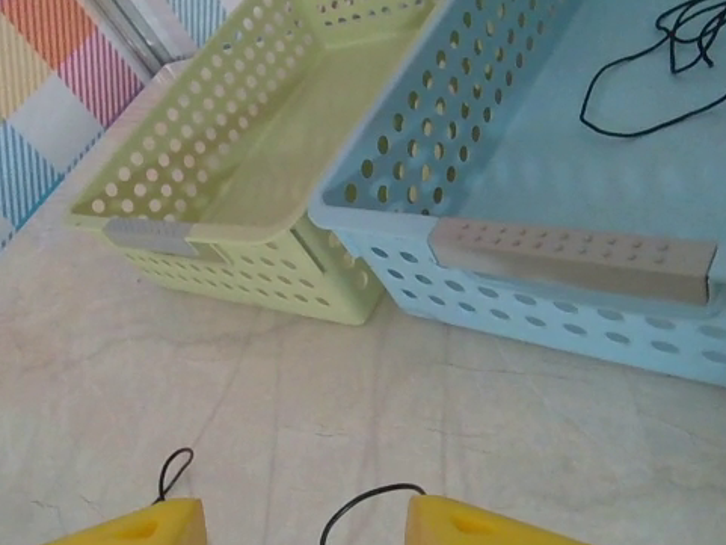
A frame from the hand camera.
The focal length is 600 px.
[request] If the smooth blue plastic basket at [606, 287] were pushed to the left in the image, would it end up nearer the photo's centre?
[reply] yes
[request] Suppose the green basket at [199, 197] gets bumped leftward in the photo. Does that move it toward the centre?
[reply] no
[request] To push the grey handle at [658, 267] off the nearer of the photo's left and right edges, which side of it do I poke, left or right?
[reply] left
